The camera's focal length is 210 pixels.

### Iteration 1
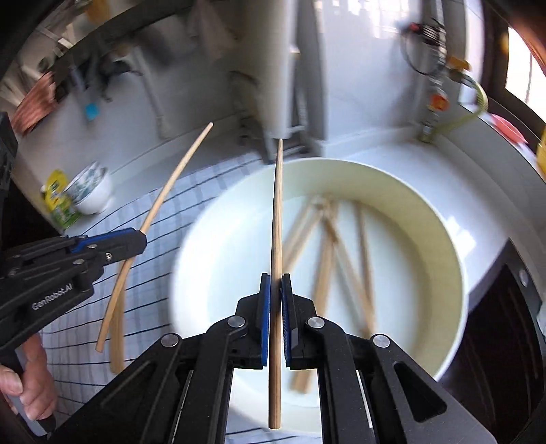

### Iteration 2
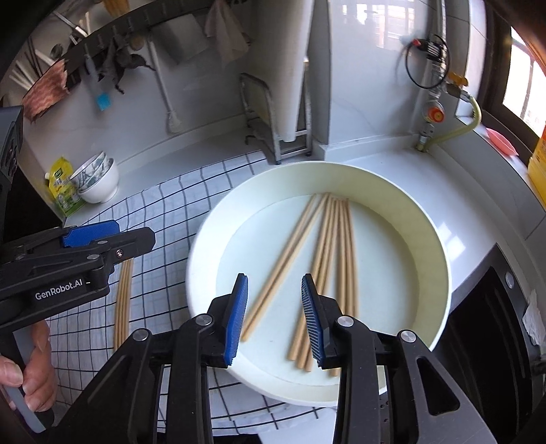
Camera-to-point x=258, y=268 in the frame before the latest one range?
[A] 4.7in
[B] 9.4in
[B]
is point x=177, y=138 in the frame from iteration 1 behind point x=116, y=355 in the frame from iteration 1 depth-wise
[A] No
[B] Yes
[B]
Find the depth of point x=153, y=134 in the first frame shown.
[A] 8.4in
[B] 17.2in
[B]
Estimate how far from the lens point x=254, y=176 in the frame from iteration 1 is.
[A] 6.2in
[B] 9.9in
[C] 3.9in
[B]
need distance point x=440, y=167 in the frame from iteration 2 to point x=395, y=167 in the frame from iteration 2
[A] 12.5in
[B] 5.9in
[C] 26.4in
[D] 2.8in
[B]
